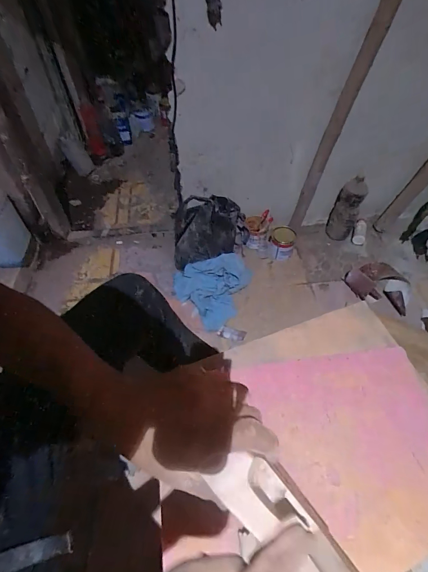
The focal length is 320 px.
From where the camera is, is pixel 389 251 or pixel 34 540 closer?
pixel 34 540

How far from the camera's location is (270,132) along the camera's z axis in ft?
3.865

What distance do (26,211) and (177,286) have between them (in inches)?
25.80

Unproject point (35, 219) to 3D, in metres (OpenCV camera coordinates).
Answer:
(-0.719, -0.269, 1.303)

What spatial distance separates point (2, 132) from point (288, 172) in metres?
1.037

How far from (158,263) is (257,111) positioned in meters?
0.699

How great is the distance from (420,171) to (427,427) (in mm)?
1111

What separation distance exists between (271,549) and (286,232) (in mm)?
1266

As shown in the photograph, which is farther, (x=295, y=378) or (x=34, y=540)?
(x=295, y=378)

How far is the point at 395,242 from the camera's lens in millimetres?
1415

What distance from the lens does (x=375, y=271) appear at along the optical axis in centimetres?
128.3

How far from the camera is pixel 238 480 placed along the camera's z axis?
10.36 inches

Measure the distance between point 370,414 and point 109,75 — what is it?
2467 millimetres

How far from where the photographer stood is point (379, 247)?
4.642 ft

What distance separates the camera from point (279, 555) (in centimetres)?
25.7

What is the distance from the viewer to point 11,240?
127.2cm

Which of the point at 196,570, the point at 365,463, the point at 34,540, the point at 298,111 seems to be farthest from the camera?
the point at 298,111

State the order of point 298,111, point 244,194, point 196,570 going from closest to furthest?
point 196,570 → point 298,111 → point 244,194

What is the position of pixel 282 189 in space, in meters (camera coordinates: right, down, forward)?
(0.299, -0.417, 1.402)

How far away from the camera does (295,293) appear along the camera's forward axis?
4.310 ft

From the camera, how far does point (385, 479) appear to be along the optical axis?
1.905 feet

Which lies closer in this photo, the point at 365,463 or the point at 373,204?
the point at 365,463

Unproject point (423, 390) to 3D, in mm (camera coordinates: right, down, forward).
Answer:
(435, 216, 670)
